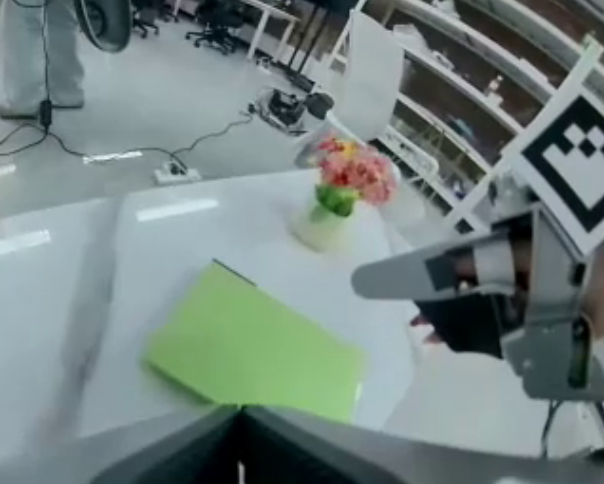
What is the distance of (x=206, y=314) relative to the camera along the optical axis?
0.980 feet

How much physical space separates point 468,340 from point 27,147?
4.779 ft

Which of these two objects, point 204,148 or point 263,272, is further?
point 204,148

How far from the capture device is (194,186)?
0.479 meters

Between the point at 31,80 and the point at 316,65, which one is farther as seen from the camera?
the point at 316,65

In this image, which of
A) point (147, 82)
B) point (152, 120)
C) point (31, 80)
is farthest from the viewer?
point (147, 82)

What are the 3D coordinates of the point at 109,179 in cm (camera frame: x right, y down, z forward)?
(-73.2, -26.0, 93.8)

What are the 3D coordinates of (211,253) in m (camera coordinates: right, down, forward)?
(-0.130, 0.016, 0.401)

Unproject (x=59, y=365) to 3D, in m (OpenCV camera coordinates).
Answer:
(-0.230, 0.121, 0.199)

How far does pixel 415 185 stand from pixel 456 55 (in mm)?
1457

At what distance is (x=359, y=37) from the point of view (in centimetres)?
78.5

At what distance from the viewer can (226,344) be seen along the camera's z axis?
288mm

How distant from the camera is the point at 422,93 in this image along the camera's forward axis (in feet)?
9.269

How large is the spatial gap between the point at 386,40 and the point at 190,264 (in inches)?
40.92

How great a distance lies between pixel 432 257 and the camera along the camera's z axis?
15.8 centimetres

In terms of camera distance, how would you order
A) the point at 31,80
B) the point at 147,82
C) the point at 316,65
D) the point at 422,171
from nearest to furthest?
the point at 31,80 < the point at 147,82 < the point at 422,171 < the point at 316,65

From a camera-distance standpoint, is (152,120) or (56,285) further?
(152,120)

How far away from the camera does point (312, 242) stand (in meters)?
0.517

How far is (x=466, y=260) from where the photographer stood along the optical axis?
0.152m

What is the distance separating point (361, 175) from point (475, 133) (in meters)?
2.928

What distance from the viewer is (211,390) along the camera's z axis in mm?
245

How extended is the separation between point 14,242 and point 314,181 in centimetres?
62.7

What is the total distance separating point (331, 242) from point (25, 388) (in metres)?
0.492
